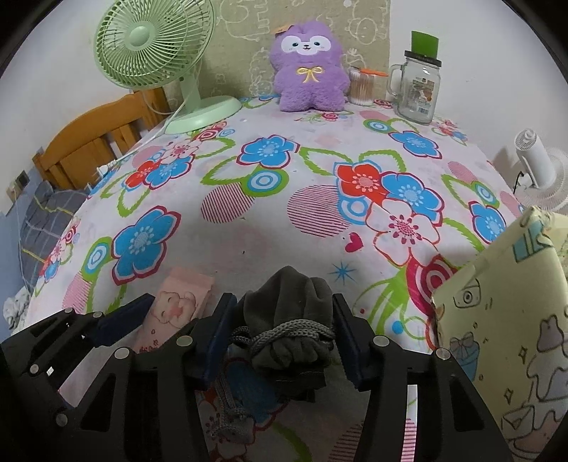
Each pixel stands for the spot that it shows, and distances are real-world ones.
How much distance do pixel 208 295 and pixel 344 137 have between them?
256mm

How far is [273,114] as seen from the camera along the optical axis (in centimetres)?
33.4

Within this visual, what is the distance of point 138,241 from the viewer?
18.1 cm

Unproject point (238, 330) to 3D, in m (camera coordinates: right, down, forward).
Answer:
(-0.022, 0.042, 0.100)

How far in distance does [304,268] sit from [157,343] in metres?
0.112

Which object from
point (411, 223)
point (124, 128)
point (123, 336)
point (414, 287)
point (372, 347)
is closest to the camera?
point (372, 347)

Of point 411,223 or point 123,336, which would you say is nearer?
point 123,336

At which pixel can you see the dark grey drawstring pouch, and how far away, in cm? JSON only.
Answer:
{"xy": [288, 316], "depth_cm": 9.0}

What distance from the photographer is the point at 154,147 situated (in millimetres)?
314

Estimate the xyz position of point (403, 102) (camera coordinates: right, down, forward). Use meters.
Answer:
(0.223, -0.259, 0.294)

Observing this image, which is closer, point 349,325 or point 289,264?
point 349,325

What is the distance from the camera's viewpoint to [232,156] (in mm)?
252

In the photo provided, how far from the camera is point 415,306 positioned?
123 mm

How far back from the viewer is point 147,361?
0.062 meters

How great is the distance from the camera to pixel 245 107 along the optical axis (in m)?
0.379

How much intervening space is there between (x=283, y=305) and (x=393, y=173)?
19.6 cm

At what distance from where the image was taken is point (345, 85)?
306mm

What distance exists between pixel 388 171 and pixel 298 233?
0.134m
